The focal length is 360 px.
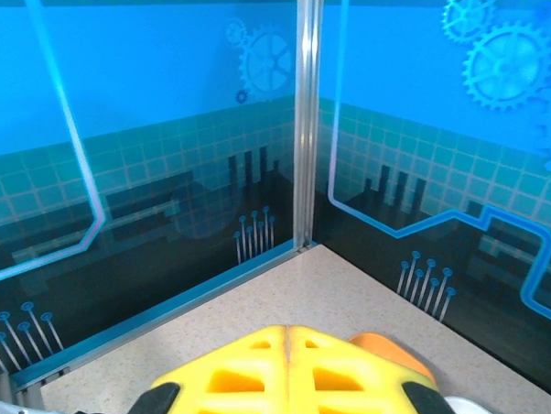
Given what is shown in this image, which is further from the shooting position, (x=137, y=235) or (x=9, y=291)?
(x=137, y=235)

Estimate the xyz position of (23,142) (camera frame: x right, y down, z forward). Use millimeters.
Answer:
(-379, -97, 543)

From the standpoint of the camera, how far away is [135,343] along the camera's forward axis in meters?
0.723

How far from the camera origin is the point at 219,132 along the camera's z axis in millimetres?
753

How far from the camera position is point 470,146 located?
606 millimetres

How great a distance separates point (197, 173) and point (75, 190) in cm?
23.1

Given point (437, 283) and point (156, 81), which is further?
point (437, 283)

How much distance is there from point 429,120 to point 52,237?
702 millimetres

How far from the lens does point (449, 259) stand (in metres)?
0.705

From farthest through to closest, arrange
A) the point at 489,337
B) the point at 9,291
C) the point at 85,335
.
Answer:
the point at 85,335 → the point at 489,337 → the point at 9,291

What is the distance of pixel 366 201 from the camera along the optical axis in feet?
2.735

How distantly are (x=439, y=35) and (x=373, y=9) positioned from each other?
145mm

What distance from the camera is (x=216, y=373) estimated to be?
6.9 centimetres

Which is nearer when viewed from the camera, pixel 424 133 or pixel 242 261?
pixel 424 133

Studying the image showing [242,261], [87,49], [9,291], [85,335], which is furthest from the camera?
[242,261]

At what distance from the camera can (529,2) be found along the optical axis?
1.582 feet

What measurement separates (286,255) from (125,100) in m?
0.586

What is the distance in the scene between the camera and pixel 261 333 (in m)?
0.084

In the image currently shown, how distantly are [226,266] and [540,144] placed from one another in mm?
704

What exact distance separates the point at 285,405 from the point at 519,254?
682 millimetres

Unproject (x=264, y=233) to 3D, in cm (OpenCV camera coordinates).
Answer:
(-3.0, 7.0, 96.7)

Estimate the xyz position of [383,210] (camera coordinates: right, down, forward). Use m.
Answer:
(0.242, 0.007, 0.801)

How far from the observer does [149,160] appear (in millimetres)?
679
